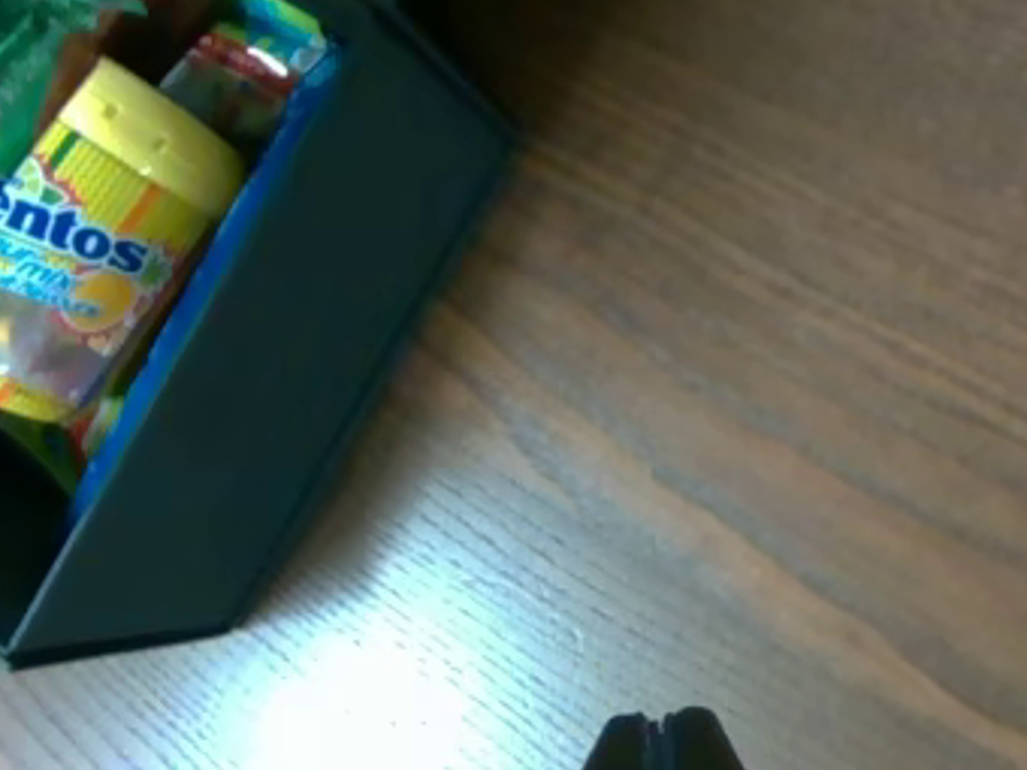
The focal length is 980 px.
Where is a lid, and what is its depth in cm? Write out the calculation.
Position in the image: (122, 113)
Edge pixels: (137, 170), (178, 110)
Apparent span = sqrt((178 - 137)^2 + (170 - 110)^2) = 73 px
Physical span ≈ 1.9 cm
Depth = focal length * physical span / apparent span = 980 * 1.9 / 73 = 25.5 cm
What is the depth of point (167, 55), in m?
0.299
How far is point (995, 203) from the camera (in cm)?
25.7
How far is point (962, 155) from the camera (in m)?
0.260
